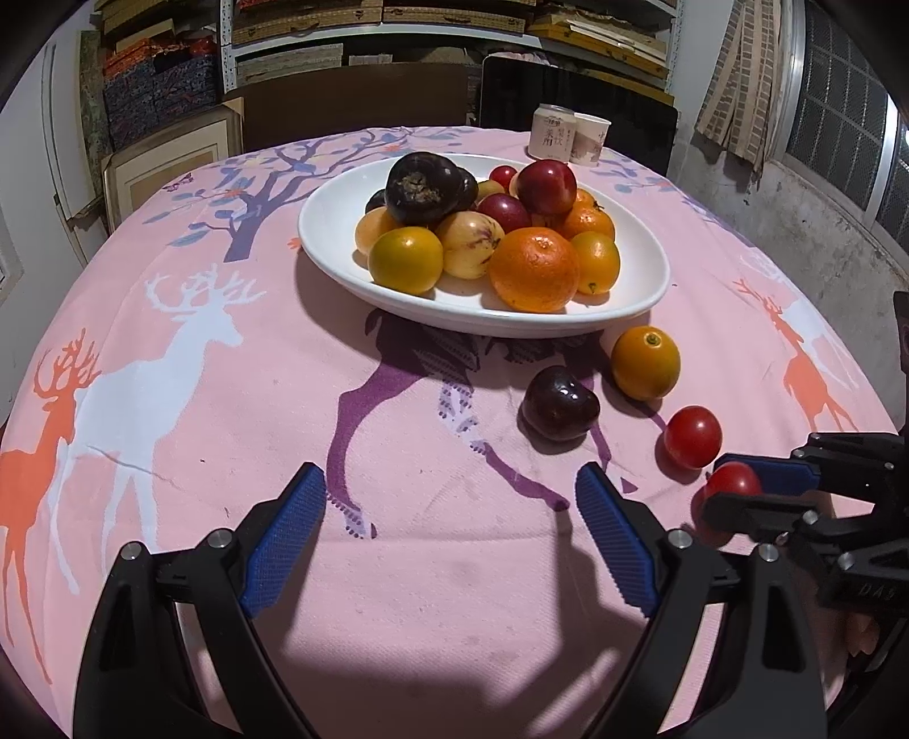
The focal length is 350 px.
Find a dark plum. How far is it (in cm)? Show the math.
Location: (560, 404)
Endpoints: (535, 432), (580, 383)
Apparent size = √((580 - 535)² + (432 - 383)²) = 67 px
Real size ≈ 2.8 cm
Depth = focal length × real size / apparent size = 350 × 2.8 / 67 = 14.6 cm
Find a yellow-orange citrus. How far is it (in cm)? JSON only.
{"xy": [646, 362], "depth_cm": 14.1}
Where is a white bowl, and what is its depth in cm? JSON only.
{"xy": [324, 228], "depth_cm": 20.8}
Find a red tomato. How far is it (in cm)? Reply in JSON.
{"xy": [693, 436], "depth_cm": 12.6}
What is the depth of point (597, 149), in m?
0.434
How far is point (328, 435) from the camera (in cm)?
13.9
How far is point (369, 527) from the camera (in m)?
0.117
